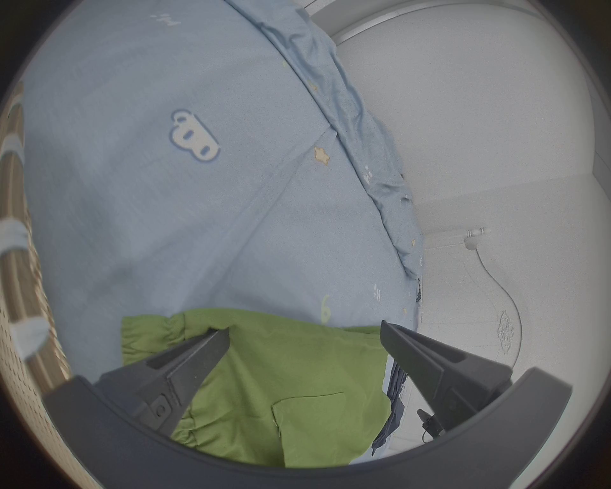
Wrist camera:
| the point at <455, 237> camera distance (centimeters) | 94.5 |
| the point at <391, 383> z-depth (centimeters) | 40.6 |
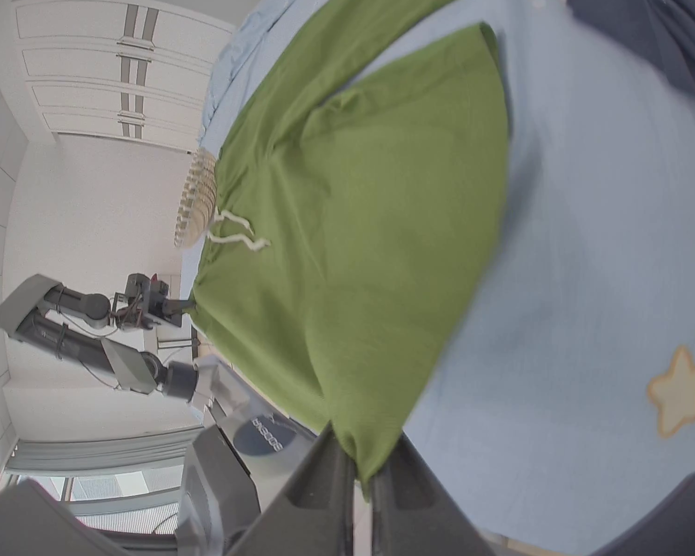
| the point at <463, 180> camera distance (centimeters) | 11.7 |
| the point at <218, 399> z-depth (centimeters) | 38.7 |
